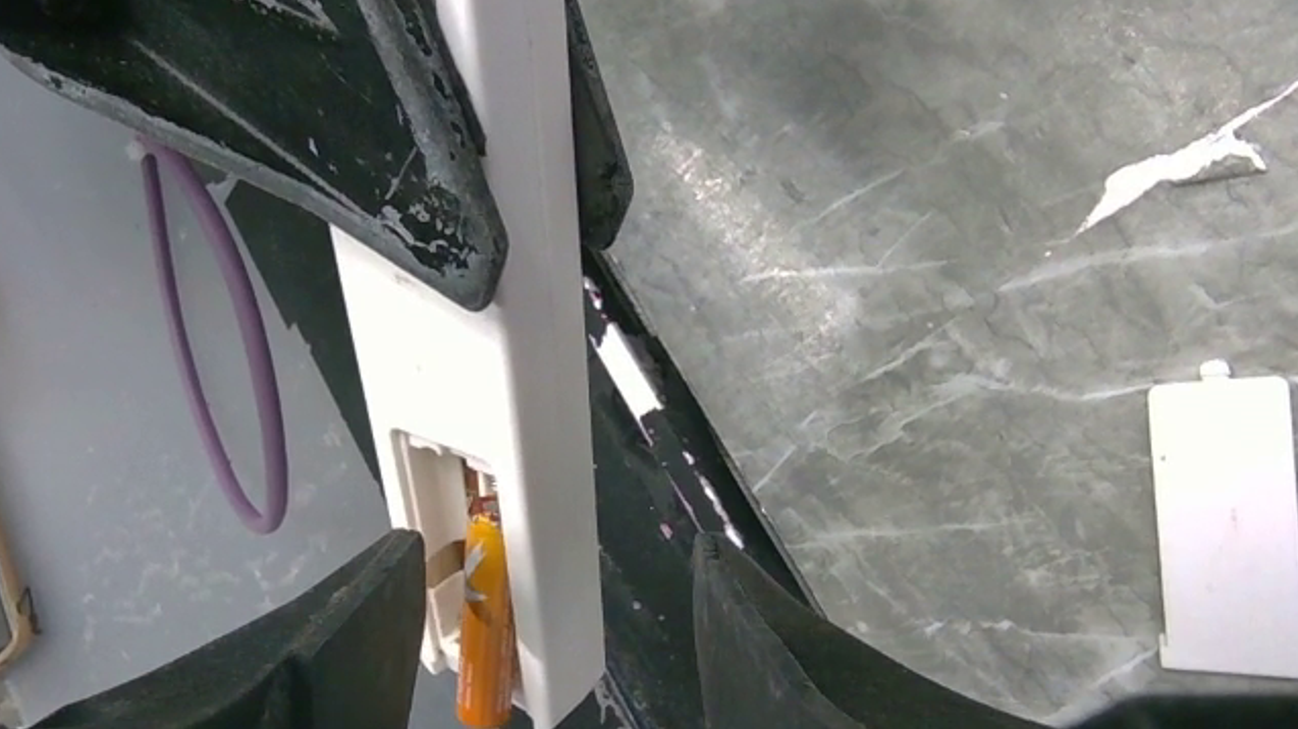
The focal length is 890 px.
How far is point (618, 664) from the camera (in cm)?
27.4
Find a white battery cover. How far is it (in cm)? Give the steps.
Pixel: (1233, 528)
Edges: (1223, 362), (1239, 676)
Size in the image = sqrt((1239 - 1223)**2 + (676 - 362)**2) = 314 px
Real size ~ 6.5 cm
Depth = focal length * real size / size in the image = 890 * 6.5 / 314 = 18.4 cm
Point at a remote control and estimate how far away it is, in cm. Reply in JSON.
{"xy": [524, 359], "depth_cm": 12.7}
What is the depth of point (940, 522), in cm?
21.6
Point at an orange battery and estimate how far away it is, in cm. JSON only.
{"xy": [483, 624], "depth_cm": 15.5}
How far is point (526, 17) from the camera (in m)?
0.109
